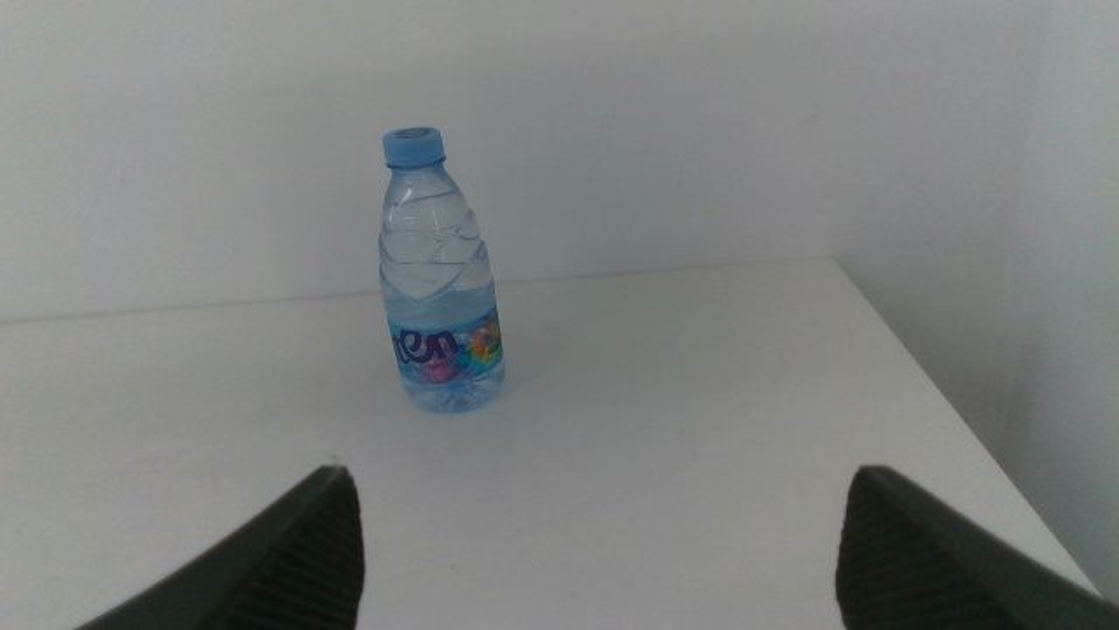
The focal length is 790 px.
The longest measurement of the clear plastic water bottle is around 0.167m.
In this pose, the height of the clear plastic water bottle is 0.160m.
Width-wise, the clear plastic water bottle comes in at 0.063m.
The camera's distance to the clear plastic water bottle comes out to 0.443m.
